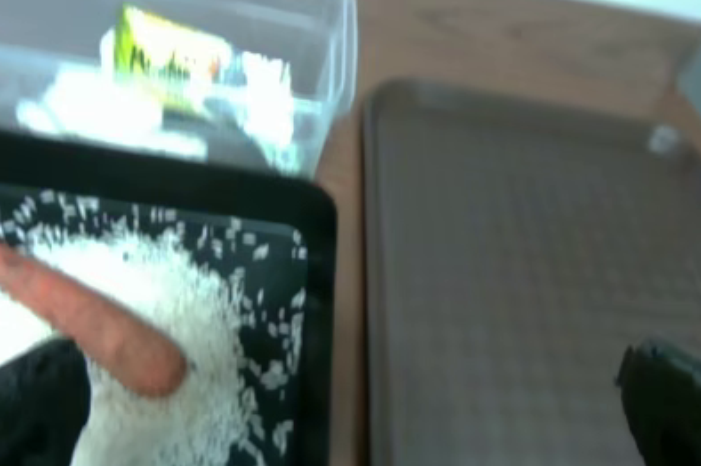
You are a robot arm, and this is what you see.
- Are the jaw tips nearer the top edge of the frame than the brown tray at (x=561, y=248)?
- no
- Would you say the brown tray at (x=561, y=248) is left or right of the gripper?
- right
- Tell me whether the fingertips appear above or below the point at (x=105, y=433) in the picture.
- above
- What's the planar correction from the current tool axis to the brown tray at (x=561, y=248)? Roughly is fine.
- right: 14 centimetres and down: 15 centimetres
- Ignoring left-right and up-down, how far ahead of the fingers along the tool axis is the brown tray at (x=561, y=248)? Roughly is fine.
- ~26 centimetres
